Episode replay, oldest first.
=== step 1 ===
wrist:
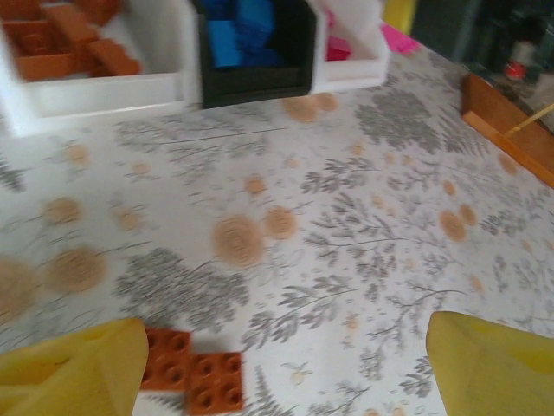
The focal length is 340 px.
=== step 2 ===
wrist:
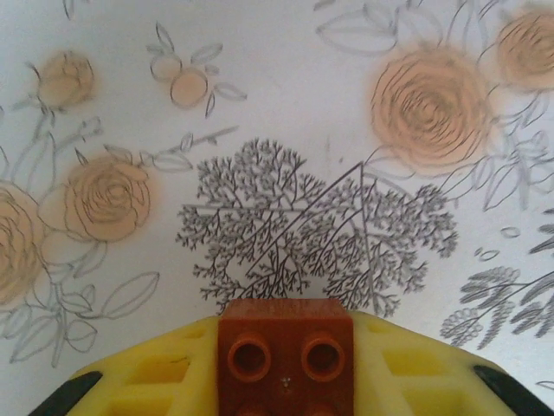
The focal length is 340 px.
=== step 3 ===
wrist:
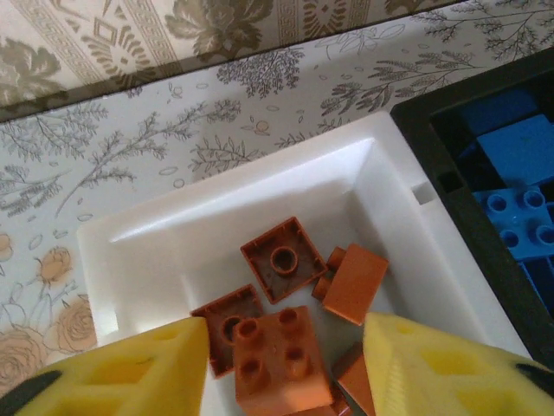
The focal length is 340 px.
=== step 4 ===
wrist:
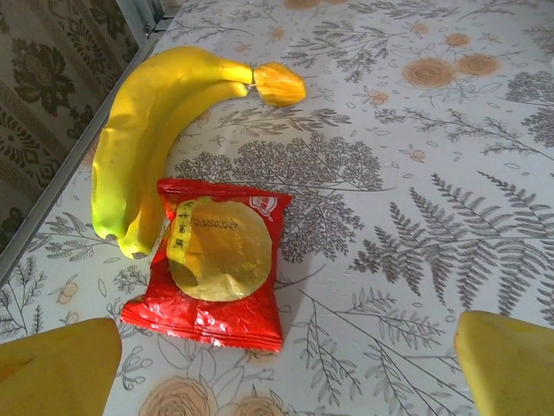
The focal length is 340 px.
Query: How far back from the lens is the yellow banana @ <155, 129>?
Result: Depth: 222 mm.
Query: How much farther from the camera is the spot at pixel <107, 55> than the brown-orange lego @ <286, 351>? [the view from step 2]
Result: My estimate is 28 mm.
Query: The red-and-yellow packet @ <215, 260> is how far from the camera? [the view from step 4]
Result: I'd say 176 mm.
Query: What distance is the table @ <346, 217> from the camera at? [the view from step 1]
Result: About 316 mm.
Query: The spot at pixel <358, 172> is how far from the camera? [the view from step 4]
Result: 235 mm from the camera.
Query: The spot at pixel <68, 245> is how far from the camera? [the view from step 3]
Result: Estimated at 196 mm.
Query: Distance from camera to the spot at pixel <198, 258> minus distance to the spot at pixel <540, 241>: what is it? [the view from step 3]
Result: It's 39 mm deeper.
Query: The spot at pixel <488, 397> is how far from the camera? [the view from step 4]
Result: That's 80 mm.
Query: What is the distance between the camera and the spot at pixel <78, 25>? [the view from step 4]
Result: Depth: 359 mm.
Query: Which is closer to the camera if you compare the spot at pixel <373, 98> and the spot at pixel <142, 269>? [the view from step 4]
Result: The spot at pixel <142, 269>.
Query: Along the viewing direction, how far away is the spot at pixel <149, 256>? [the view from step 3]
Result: The camera is 143 mm from the spot at pixel <149, 256>.
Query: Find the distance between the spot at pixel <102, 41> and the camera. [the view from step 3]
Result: Maybe 207 mm.
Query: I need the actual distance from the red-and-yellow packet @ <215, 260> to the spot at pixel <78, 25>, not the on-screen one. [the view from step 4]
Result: Best guess: 343 mm.
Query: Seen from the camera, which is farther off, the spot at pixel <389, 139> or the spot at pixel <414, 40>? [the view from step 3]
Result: The spot at pixel <414, 40>, I'd say.
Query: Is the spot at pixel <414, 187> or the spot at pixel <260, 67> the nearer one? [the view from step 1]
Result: The nearer one is the spot at pixel <260, 67>.
